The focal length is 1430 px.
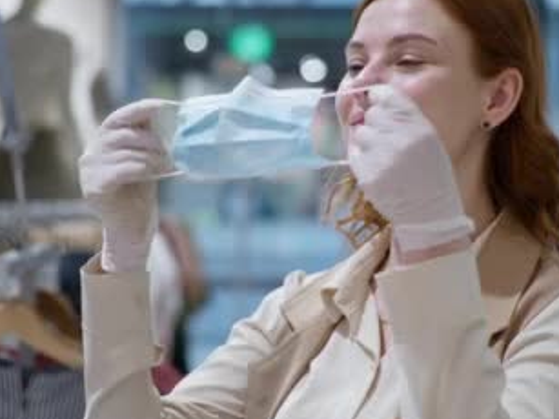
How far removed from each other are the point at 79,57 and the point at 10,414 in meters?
2.34

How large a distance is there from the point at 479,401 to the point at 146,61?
586 centimetres

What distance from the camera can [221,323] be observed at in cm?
685

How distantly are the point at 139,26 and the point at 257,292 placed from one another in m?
1.44

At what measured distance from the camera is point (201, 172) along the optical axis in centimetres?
143

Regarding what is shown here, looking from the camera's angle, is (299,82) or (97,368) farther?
(299,82)

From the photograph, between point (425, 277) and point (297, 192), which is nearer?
point (425, 277)

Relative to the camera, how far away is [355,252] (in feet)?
5.54

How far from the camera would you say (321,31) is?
6849 mm

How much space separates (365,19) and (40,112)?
2826 mm

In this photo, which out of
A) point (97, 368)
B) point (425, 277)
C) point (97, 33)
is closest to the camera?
point (425, 277)

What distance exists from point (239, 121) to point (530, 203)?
36 cm

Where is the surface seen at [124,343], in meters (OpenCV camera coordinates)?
(-0.16, 0.14, 1.47)

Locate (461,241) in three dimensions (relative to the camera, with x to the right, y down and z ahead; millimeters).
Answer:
(161, 28, 1258)

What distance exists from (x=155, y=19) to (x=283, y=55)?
69 cm

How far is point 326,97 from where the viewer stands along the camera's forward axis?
145cm

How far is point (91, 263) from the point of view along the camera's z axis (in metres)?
1.48

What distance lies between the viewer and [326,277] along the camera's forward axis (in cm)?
164

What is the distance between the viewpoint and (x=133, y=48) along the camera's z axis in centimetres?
699

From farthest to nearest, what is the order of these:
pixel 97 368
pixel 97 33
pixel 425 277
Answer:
pixel 97 33, pixel 97 368, pixel 425 277

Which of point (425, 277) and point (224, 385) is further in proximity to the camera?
point (224, 385)

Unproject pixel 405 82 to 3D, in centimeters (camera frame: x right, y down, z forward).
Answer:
(12, -13, 141)

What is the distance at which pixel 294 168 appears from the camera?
4.65 ft
